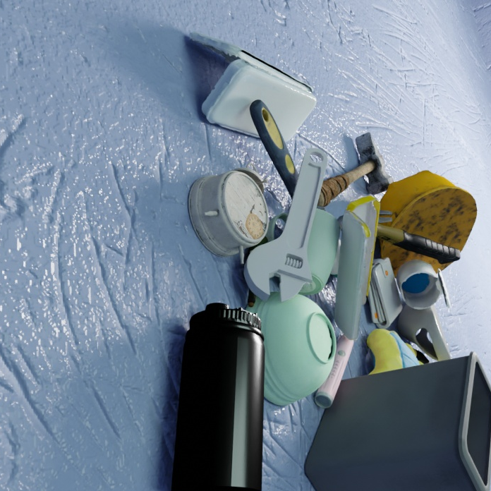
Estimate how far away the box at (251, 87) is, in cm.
92.2
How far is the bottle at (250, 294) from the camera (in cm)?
83.6
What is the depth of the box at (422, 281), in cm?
119.5
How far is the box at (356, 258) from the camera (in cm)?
97.5
